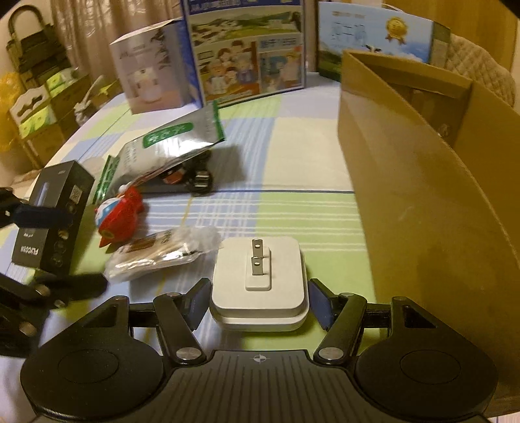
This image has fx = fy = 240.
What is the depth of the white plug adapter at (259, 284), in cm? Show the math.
Physical size ~ 5.1 cm
Opposite edges: (259, 239), (259, 331)
Size in pixels = 331 - 239 = 92 px
Depth = focal length * physical size / size in pixels = 240 * 5.1 / 92 = 13.3 cm
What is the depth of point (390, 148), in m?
0.133
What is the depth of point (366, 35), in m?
0.335
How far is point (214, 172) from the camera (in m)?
0.284
